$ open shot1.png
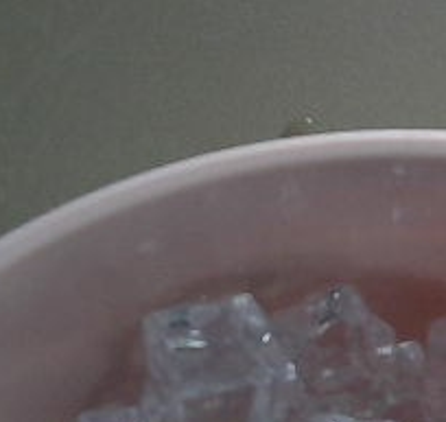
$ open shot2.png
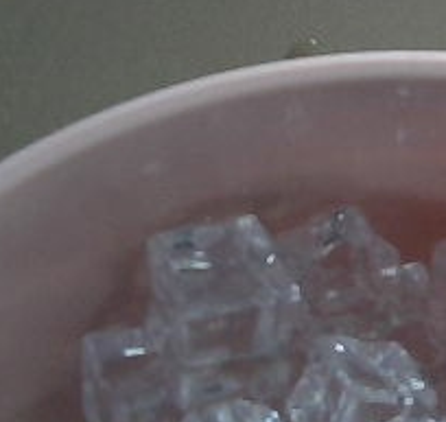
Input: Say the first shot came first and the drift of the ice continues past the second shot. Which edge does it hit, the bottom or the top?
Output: The top
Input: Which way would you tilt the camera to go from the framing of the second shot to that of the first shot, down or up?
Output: Up
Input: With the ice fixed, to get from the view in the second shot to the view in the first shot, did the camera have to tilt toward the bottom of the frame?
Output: No
